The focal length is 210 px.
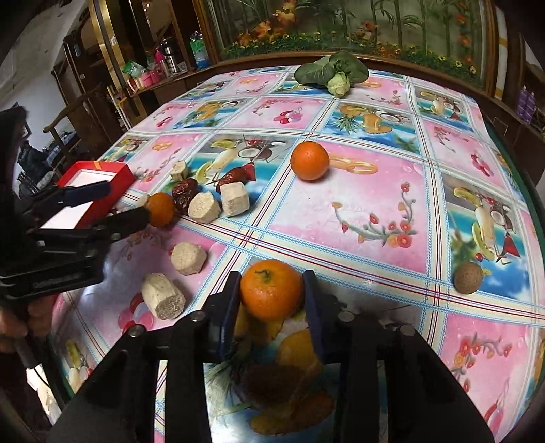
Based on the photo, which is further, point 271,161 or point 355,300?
point 271,161

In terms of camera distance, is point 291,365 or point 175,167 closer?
point 291,365

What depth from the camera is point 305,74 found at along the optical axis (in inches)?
13.22

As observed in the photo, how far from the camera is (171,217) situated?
173 mm

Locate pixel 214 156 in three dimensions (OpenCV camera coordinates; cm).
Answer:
(-6.7, -8.2, 23.9)

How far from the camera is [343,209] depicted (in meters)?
0.158

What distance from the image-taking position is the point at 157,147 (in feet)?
0.998

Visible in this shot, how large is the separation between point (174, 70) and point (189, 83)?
38.7cm

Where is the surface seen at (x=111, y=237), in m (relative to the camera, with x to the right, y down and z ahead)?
(-0.104, 0.008, 0.109)

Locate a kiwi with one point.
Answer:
(469, 277)

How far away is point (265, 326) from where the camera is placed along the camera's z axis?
0.115 metres

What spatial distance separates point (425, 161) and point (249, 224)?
203 millimetres

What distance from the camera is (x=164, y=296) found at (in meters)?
0.113

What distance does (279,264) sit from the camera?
0.112 meters

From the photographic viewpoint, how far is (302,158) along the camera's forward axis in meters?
0.164

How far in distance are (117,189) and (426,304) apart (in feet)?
1.134

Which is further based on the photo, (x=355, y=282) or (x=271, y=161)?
(x=271, y=161)

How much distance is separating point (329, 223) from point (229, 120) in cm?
24.9
